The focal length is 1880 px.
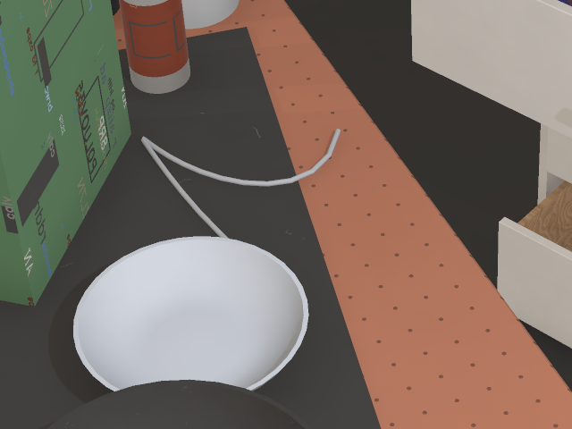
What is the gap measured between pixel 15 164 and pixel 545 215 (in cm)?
133.6

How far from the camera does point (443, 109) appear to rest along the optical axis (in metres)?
2.700

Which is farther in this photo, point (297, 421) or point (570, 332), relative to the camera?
point (570, 332)

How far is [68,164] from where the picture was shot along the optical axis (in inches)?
46.86

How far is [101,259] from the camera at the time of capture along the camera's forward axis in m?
1.203

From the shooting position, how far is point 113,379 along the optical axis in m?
1.105

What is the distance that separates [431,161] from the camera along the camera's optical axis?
262.0 cm

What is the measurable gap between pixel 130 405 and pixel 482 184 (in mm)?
1573

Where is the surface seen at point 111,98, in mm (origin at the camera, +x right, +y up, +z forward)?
(-116, 77, 1244)

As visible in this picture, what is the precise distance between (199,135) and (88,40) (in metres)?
0.131

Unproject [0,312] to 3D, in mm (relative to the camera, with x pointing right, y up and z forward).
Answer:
(-179, -61, 1174)

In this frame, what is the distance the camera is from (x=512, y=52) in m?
1.852

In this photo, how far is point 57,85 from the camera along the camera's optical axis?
1.153 meters

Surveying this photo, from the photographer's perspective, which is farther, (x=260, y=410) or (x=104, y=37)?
(x=104, y=37)

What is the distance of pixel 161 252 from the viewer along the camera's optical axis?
1.169 metres

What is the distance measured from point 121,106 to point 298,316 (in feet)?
0.753

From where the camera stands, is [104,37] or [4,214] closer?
[4,214]
